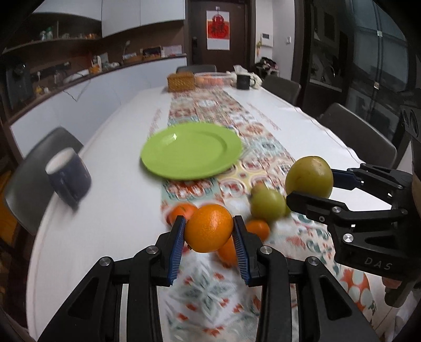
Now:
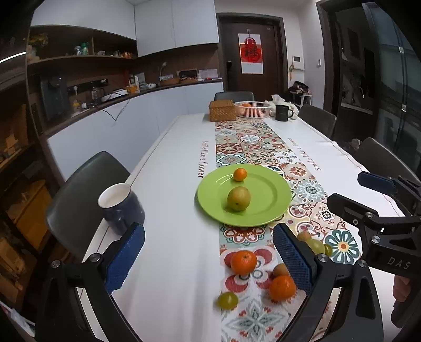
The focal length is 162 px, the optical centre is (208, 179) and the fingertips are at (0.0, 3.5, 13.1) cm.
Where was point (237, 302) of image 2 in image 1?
[180, 266]
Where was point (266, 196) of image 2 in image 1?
[214, 150]
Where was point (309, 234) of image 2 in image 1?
[264, 185]
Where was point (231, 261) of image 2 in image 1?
[170, 215]
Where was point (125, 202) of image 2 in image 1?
[68, 165]
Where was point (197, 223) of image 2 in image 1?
[139, 182]
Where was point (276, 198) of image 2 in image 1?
[225, 150]
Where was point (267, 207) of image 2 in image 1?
[215, 159]
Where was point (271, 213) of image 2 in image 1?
[218, 164]
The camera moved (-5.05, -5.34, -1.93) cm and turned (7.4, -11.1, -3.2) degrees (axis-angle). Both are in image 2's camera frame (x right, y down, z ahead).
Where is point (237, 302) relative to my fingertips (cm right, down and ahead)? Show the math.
Match in image 1: (180, 266)
Lens distortion: too large to triangulate
Depth by eye ≈ 17.5 cm
Right of the camera ≈ 4.0 cm
Down from the camera ≈ 17.2 cm
Offset = (right, down, depth) - fingertips = (4.0, 17.2, 17.5) - (0.0, 3.5, 13.1) = (4.0, 13.7, 4.4) cm
Would the fingertips close on that exact spot? no
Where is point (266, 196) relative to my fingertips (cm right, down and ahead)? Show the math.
Match in image 1: (214, 150)
Lens distortion: small
Corrected for the turn = (214, 150) rotated by (-7.4, 11.1, 3.2) degrees = (247, 172)
Parallax in y = 172 - 196 = -24 px
Pixels from centre = 172 - 179 = -7 px
Depth = (focal length × move down - pixels from centre × move ahead) / parallax = (162 × (-5.34) - (-7) × (-1.93)) / (-24) = (-865.08 - 13.51) / (-24) = -878.59 / (-24) = 36.6 cm
Right of the camera ≈ 13.7 cm
Down from the camera ≈ 4.2 cm
Offset = (right, down, depth) - fingertips = (13.7, 4.2, 36.6) - (0.0, 3.5, 13.1) = (13.7, 0.7, 23.5) cm
Would the fingertips close on that exact spot? no
